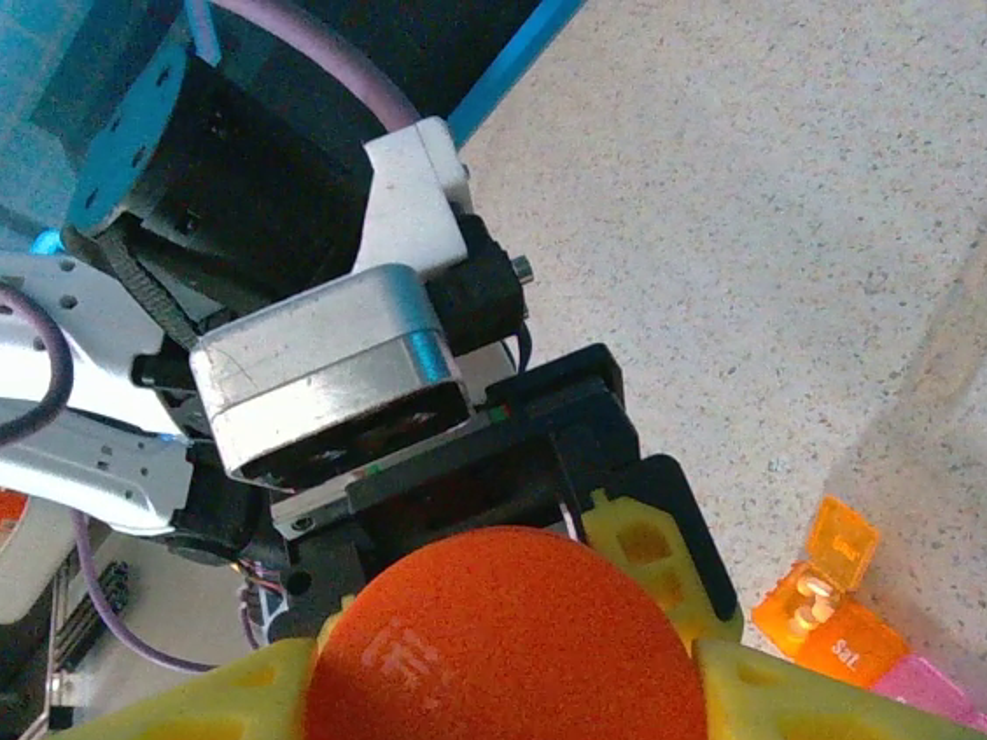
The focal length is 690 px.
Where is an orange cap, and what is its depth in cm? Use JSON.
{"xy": [506, 691], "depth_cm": 7.8}
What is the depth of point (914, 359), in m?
0.334
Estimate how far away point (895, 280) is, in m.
0.353
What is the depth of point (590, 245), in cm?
50.7
